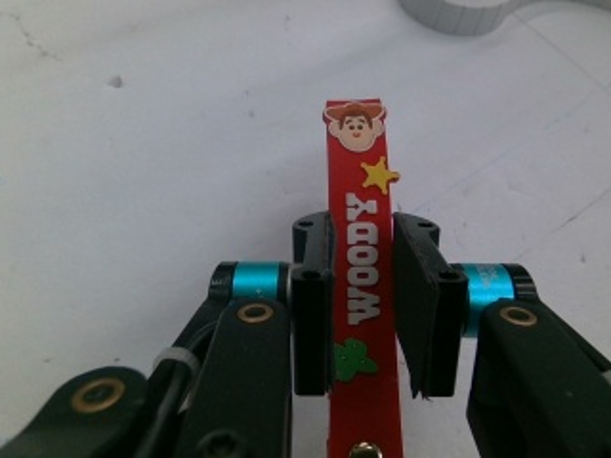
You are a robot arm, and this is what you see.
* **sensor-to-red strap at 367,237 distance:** 9.2 centimeters
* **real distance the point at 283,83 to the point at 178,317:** 10.7 centimeters
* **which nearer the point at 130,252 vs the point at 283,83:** the point at 130,252
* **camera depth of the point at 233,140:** 16.3 centimeters
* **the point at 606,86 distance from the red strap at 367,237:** 17.8 centimeters
